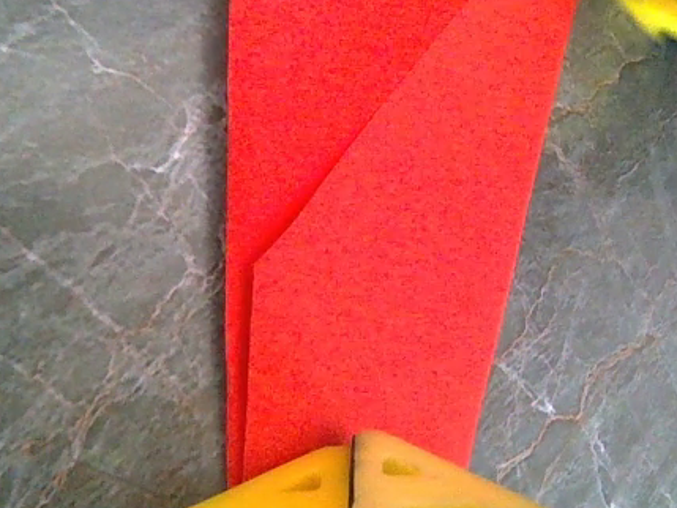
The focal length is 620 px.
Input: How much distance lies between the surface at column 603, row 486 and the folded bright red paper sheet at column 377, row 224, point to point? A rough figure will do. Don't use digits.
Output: eight centimetres
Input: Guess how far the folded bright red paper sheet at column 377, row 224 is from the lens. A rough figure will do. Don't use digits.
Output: nine centimetres
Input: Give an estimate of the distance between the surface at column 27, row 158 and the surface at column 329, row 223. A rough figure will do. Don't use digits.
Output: four centimetres
